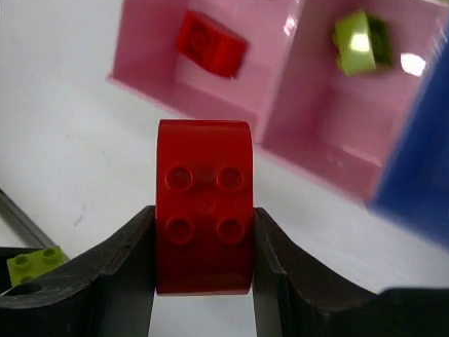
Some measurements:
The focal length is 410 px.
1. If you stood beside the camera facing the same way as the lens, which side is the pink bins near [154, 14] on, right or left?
left
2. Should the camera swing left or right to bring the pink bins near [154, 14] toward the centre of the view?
left
